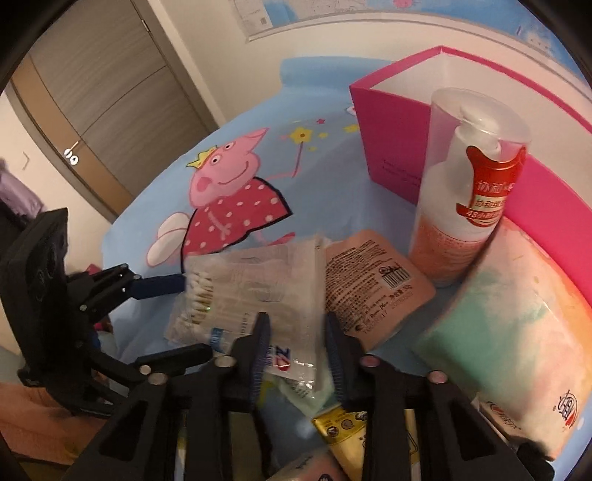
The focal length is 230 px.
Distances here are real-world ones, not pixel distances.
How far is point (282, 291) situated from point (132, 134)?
134.6cm

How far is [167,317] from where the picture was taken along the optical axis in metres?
0.185

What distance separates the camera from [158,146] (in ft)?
3.304

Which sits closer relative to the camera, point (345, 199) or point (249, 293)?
point (249, 293)

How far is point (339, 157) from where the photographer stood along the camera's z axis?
221mm

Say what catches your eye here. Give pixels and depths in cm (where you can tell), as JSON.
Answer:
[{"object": "wooden door", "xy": [93, 93]}, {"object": "peach sachet", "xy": [374, 281], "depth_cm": 13.2}, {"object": "pink open box", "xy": [392, 137], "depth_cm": 13.0}, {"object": "pastel soft pack", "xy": [518, 326]}, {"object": "yellow tube", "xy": [344, 433], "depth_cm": 8.8}, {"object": "white pump bottle", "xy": [470, 185], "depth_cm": 6.1}]

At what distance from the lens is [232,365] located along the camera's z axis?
0.076 meters

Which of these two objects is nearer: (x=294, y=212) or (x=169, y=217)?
(x=294, y=212)

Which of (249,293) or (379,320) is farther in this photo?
(249,293)

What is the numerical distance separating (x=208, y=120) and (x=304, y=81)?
1.022 m

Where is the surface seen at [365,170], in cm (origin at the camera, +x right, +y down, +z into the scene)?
(6.6, -8.7, 20.4)

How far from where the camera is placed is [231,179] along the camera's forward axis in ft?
0.823

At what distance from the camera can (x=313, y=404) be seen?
0.110m

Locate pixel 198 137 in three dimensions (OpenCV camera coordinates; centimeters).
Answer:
(-59.4, -72.9, 113.4)

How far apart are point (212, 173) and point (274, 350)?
0.794 feet

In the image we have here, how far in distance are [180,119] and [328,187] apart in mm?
1281

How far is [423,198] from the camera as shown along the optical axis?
0.317 feet

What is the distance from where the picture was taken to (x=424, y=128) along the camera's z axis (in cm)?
10.1
